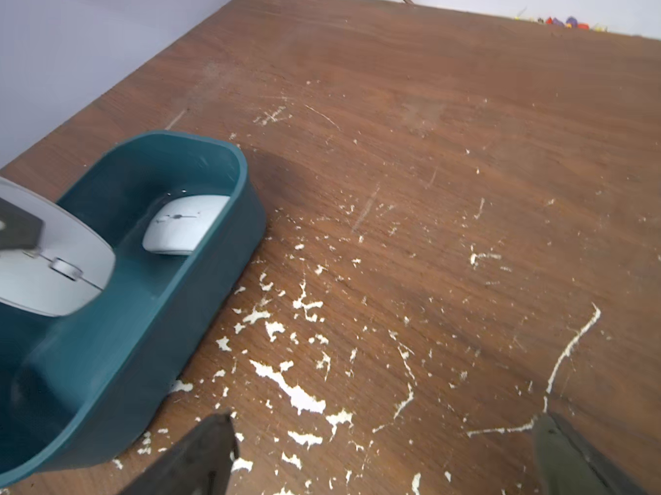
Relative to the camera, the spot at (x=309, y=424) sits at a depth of 222 mm.
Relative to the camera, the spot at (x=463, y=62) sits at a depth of 382 mm.
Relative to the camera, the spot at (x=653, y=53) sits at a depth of 313 mm.
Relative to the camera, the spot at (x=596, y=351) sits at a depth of 193 mm.
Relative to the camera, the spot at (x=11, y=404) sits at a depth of 285 mm.
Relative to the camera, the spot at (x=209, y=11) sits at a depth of 647 mm.
